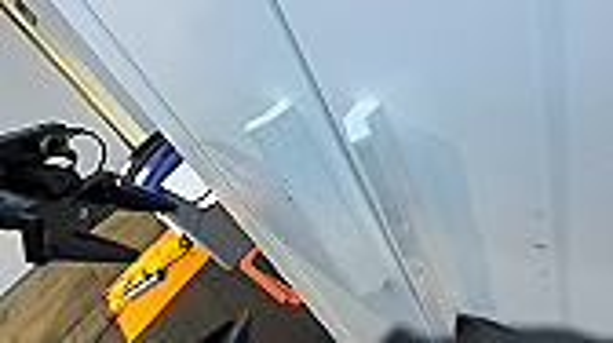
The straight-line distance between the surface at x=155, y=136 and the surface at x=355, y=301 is 1640 mm.
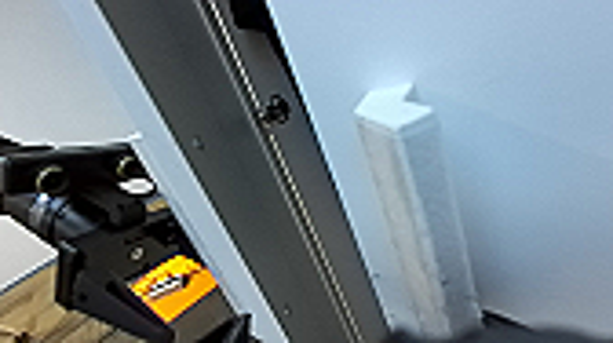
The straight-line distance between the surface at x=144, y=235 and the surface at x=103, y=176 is 58 mm.
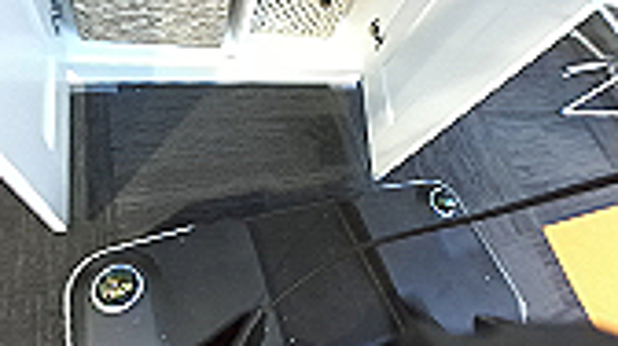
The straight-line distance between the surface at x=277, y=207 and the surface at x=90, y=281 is 472 mm.
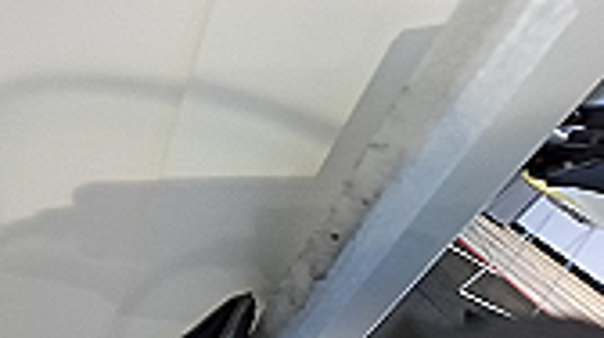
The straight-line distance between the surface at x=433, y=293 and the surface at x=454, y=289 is 245 mm.
